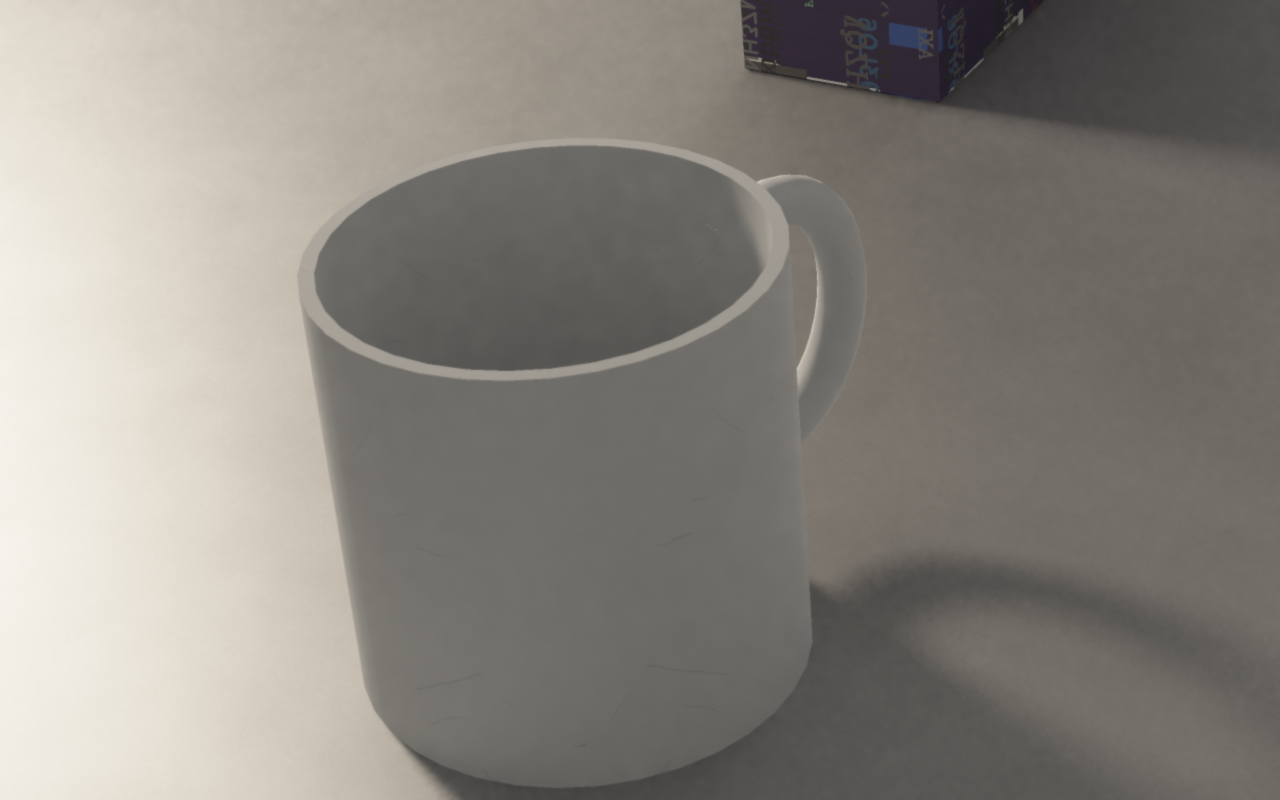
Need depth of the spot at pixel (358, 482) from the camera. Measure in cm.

48.3 cm

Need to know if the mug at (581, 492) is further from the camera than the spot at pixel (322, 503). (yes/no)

no

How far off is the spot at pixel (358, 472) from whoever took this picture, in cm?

48.2 cm

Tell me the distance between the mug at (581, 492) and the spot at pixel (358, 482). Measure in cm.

4.4 cm

